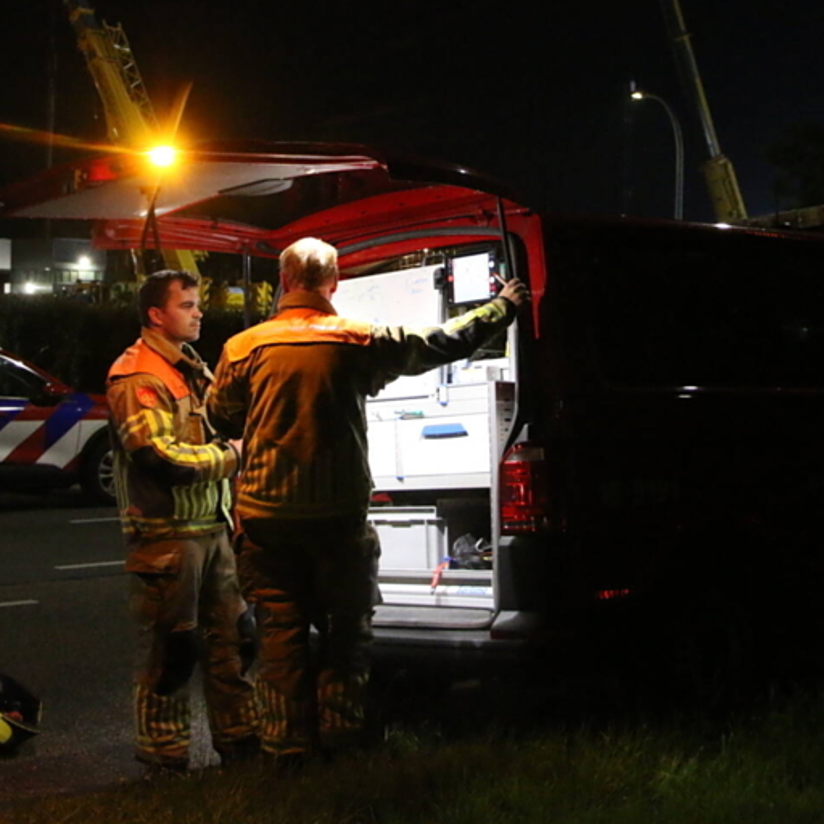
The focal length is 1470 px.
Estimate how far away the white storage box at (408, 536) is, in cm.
589.1
